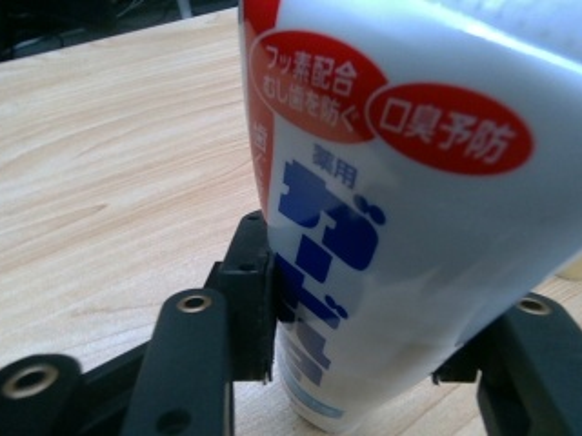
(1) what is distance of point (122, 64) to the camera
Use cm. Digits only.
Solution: 29.6
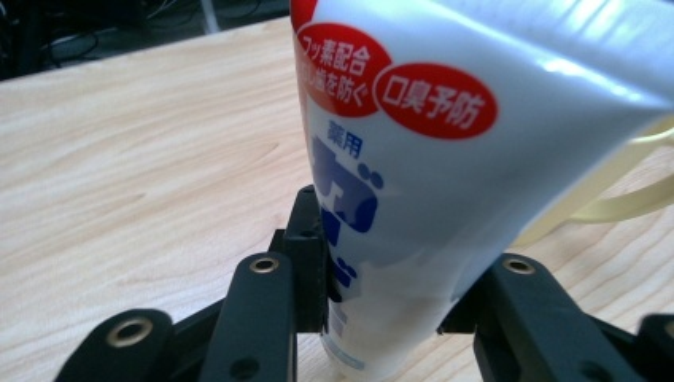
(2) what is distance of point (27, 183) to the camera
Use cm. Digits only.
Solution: 23.1
